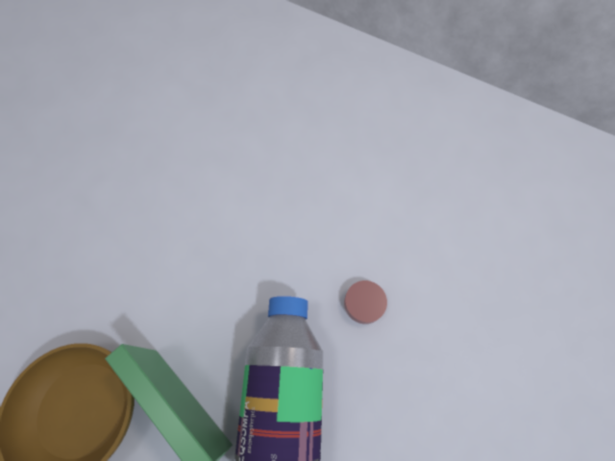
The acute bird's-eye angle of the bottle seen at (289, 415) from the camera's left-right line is 87°.
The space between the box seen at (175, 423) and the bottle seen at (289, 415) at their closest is 0.007 m.
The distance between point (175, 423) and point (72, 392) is 0.112 m.
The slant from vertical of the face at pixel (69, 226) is 90°.
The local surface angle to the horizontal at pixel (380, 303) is 0°.
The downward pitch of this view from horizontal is 67°.
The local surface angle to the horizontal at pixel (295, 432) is 24°.
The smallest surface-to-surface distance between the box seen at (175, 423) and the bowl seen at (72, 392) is 0.005 m.
